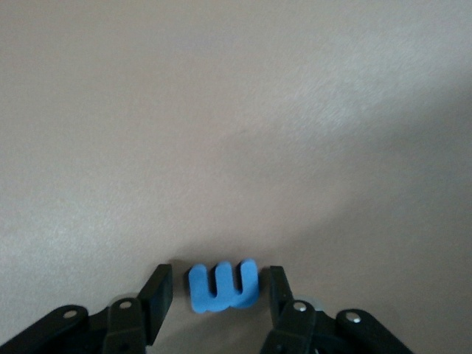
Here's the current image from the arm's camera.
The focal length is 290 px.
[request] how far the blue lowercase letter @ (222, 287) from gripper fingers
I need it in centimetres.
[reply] 1.4 centimeters
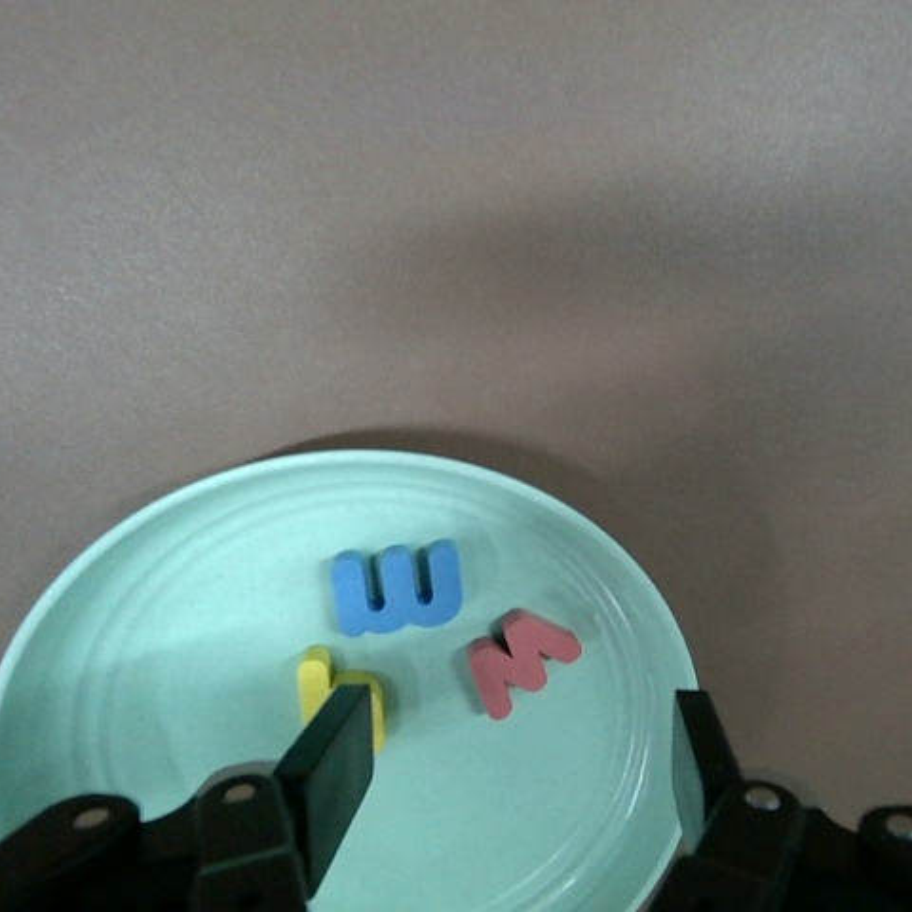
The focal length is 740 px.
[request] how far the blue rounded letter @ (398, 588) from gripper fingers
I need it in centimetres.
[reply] 6.8 centimeters
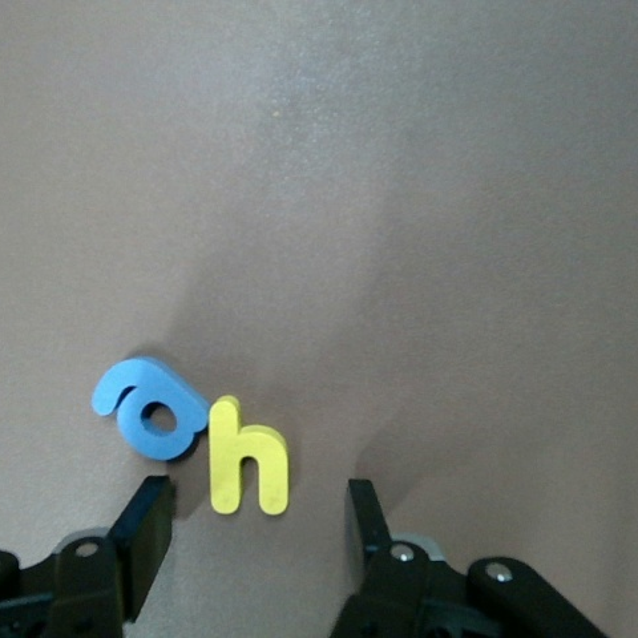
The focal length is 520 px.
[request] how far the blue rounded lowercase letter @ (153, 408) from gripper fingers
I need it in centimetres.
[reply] 4.9 centimeters
